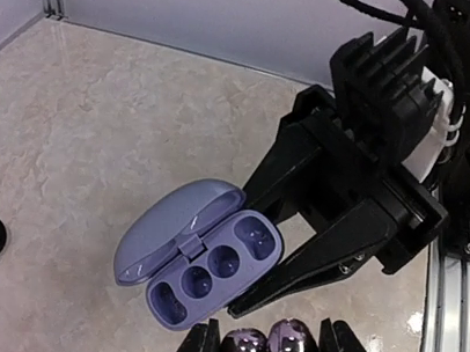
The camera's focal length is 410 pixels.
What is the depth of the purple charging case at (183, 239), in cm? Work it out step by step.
Real size: about 4.7 cm
Opposite edges: (154, 205), (233, 298)
Apparent size = sqrt((233 - 154)^2 + (298 - 205)^2) = 122 px
Depth = focal length * real size / apparent size = 410 * 4.7 / 122 = 15.8 cm
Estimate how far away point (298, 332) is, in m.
0.089
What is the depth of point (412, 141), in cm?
13.9
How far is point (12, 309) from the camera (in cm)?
31.2
